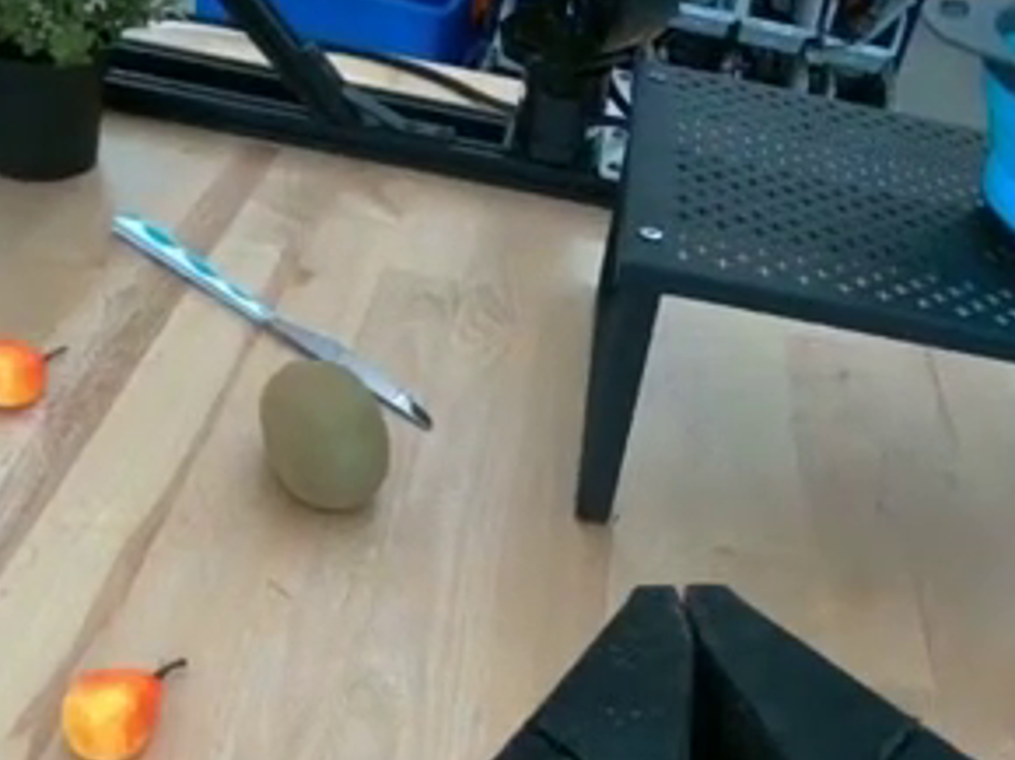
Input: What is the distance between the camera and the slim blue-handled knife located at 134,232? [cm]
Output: The camera is 61.3 centimetres from the slim blue-handled knife located at 134,232.
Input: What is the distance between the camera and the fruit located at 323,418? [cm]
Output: The camera is 46.9 centimetres from the fruit located at 323,418.
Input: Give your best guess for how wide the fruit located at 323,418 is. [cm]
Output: Around 5.1 centimetres, I'd say.
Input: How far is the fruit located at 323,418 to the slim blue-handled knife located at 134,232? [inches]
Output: It's about 8.7 inches.
